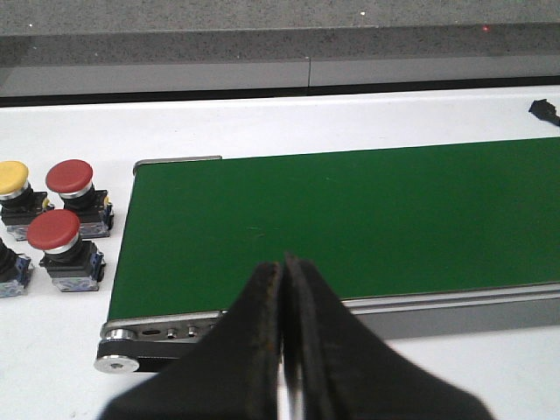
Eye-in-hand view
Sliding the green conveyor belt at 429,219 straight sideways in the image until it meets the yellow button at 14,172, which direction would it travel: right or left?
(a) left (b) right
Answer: a
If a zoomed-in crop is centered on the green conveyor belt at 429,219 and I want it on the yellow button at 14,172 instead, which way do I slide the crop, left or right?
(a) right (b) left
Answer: b
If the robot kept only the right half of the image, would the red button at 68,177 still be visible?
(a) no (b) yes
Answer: a
